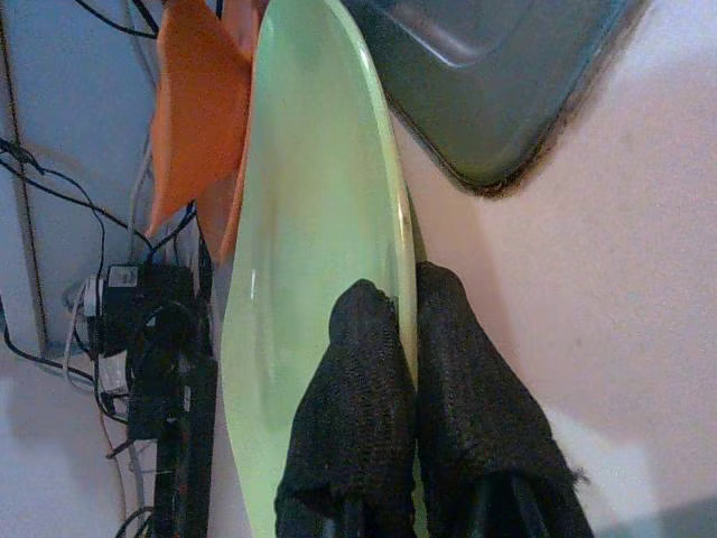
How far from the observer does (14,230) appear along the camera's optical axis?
0.548 metres

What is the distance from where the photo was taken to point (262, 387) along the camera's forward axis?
0.229 metres

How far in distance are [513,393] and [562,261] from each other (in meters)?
0.032

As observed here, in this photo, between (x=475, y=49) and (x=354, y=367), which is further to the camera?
(x=475, y=49)

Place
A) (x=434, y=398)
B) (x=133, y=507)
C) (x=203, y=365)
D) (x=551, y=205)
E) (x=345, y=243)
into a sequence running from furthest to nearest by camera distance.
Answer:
(x=133, y=507), (x=203, y=365), (x=345, y=243), (x=551, y=205), (x=434, y=398)

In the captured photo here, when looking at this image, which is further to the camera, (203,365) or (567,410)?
(203,365)

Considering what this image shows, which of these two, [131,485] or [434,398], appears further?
[131,485]

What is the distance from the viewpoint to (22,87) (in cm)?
46.1

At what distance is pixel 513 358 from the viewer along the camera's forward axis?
9.4 cm

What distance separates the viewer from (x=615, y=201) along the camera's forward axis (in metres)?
0.079

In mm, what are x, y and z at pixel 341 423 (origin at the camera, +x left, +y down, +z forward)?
(3, 21, 61)

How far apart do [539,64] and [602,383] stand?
6.1 cm

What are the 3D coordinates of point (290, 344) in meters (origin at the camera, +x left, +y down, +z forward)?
(0.030, 0.032, 0.195)

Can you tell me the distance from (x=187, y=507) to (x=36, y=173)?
1.342 feet

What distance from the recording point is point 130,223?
59.5 cm

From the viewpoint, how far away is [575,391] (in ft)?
0.274

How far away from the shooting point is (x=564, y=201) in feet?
0.283

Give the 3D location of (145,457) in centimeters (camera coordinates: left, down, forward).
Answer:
(30.5, 26.4, 63.8)

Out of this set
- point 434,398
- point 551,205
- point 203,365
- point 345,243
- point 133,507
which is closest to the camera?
point 434,398

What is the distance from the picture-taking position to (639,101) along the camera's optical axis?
0.244ft

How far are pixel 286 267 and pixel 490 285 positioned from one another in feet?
0.392

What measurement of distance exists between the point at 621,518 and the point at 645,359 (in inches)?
1.11

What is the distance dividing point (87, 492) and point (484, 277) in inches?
27.44
